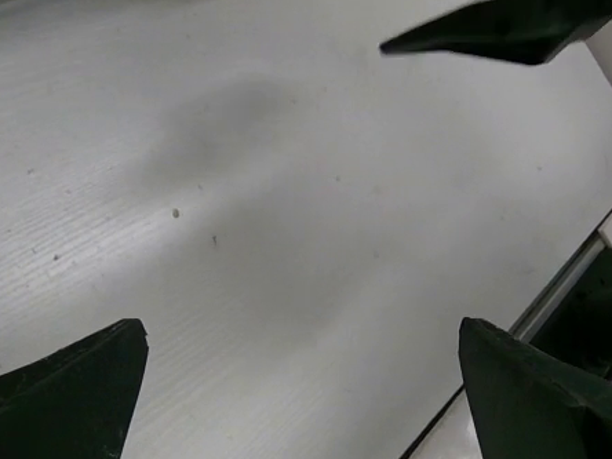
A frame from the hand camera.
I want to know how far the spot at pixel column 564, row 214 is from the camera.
It's roughly 20.4 in from the lens.
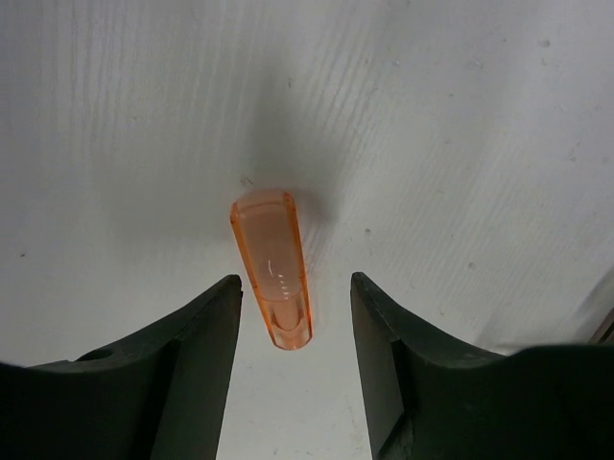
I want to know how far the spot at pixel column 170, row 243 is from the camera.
It's roughly 6.5 in from the lens.
